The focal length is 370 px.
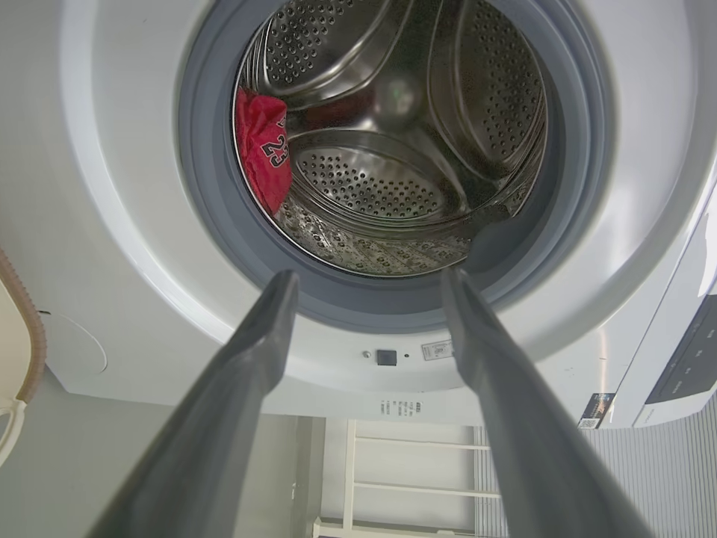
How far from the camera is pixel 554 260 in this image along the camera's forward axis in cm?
32.2

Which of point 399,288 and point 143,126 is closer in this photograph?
point 143,126

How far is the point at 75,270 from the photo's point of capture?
1.256 ft

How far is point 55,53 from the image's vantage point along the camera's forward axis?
26.4 cm

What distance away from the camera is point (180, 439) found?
0.07 m

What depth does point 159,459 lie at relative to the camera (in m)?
0.07

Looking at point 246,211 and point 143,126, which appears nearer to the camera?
point 143,126

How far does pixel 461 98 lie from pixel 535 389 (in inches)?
24.47

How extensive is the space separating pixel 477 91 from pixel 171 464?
0.65 meters

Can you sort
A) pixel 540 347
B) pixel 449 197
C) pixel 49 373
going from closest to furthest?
pixel 540 347 → pixel 49 373 → pixel 449 197

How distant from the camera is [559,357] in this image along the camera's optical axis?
36.3 cm

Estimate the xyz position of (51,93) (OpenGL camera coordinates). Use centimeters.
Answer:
(-23.7, 13.5, -28.1)

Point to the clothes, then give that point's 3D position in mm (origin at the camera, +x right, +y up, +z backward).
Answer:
(264, 161), at (-116, 132, -456)

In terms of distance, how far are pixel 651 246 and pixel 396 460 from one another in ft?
8.85

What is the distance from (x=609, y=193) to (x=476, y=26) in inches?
15.53

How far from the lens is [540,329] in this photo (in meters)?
0.37

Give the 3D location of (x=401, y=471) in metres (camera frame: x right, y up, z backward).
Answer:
(0.300, -1.426, -2.598)

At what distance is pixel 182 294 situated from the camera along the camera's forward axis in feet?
1.30
